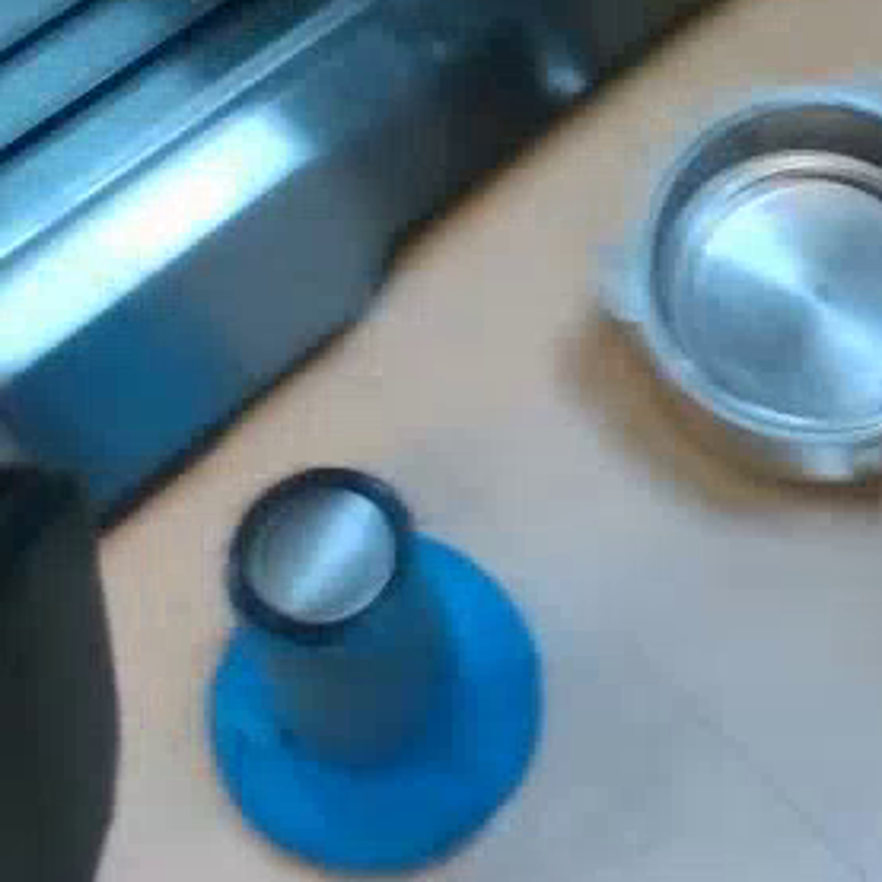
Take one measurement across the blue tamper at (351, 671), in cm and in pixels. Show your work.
True size ≈ 5.0 cm
Edge pixels: (223, 651), (544, 702)
Size in pixels = sqrt((544 - 223)^2 + (702 - 651)^2) = 325 px
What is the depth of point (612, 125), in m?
0.364
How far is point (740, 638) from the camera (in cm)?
31.2
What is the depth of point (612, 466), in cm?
32.8
